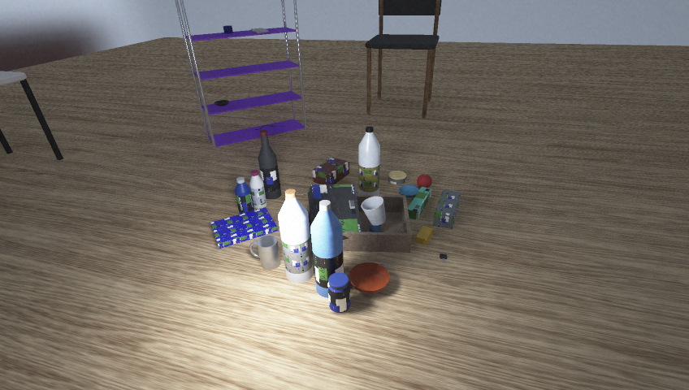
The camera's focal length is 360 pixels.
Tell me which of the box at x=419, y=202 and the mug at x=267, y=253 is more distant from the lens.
The box
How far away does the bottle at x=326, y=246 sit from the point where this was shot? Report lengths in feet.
3.2 ft
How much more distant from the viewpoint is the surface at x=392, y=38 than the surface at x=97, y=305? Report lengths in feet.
4.4 ft
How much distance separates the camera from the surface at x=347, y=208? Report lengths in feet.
4.2 ft
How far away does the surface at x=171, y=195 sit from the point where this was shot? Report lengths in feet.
5.4 ft
